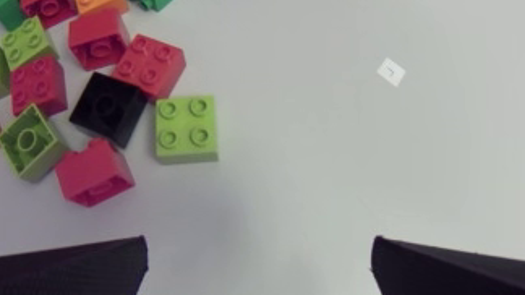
<question>How far is the lime brick located at (185, 127) away from the black brick located at (107, 109)?</question>
<answer>46 millimetres</answer>
